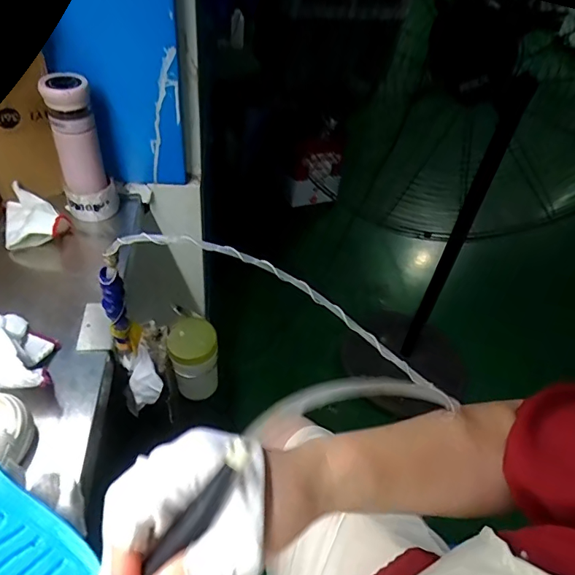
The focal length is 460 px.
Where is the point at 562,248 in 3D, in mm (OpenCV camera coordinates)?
(704, -100, 1181)

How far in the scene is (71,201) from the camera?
0.807 m

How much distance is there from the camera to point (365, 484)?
279mm

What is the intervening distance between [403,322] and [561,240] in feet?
1.921

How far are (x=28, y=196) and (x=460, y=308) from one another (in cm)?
122.5

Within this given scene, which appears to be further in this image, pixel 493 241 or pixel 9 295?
pixel 493 241

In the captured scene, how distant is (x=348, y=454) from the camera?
279 millimetres

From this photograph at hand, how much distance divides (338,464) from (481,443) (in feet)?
0.395

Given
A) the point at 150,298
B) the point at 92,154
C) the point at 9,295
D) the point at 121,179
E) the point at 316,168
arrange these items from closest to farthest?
the point at 9,295
the point at 92,154
the point at 121,179
the point at 150,298
the point at 316,168

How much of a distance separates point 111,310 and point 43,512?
310mm

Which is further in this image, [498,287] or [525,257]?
[498,287]

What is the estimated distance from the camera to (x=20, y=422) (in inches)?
20.11

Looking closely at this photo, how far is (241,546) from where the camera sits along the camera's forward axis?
0.223m

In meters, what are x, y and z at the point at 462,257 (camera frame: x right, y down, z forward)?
(0.463, -0.080, 1.220)

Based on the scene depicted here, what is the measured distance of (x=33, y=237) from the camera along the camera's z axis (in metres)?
0.749

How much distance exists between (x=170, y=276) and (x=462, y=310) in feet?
3.038

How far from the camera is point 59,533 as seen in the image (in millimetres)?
296

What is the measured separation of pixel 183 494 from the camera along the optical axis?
0.232m

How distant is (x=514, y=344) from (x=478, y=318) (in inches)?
7.82

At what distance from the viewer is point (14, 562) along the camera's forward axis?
0.277 metres

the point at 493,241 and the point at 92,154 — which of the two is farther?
the point at 493,241

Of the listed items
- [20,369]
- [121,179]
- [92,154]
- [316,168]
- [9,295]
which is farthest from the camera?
[316,168]

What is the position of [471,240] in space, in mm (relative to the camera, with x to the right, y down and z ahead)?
(455, -116, 1137)
